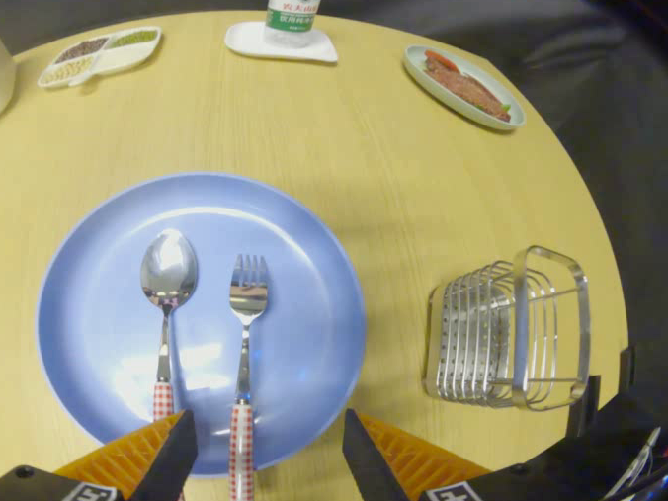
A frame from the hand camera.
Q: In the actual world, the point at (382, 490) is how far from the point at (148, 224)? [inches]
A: roughly 8.4 in
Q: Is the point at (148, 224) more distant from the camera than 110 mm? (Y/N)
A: Y
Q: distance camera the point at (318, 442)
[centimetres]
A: Somewhere near 17.8 cm.
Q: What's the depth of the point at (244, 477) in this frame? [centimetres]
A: Around 12.6 cm.
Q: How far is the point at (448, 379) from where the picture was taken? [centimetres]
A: 19.3 cm, roughly.
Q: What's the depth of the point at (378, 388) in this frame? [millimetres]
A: Roughly 205 mm.
